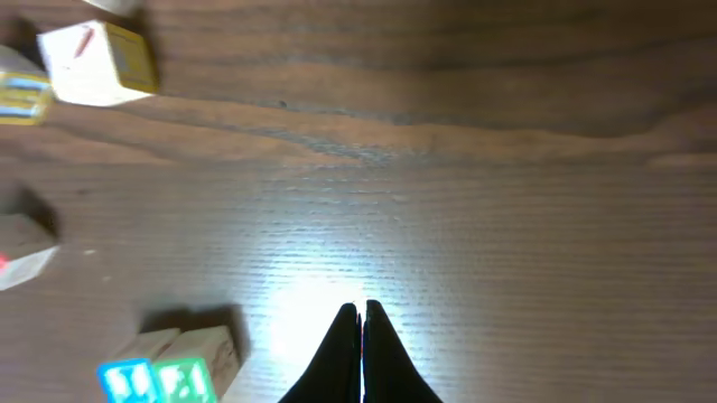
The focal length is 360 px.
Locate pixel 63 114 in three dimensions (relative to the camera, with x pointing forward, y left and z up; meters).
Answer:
(0.199, 0.161, 0.047)

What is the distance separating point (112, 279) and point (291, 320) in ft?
0.360

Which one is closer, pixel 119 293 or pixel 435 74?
pixel 435 74

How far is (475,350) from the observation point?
19.7 cm

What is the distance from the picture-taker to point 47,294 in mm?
219

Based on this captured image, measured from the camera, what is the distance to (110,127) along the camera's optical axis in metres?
0.197

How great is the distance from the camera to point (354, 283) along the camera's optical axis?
198 millimetres

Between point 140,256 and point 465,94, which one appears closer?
point 465,94

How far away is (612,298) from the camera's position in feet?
0.606

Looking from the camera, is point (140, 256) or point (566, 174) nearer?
point (566, 174)

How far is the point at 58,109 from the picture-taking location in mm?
198

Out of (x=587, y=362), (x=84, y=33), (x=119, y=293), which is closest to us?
(x=84, y=33)

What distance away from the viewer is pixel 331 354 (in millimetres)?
67

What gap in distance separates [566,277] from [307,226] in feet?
0.448

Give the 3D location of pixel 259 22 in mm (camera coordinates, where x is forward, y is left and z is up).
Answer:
(180, 48, 88)

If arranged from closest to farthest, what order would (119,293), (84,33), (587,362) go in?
1. (84,33)
2. (587,362)
3. (119,293)

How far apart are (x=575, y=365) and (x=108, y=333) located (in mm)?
270

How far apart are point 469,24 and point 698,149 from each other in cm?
12.2

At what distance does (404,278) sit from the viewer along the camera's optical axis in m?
0.194

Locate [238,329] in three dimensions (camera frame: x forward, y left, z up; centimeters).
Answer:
(21.0, 6.8, -7.5)

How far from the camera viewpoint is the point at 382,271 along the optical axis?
195 mm
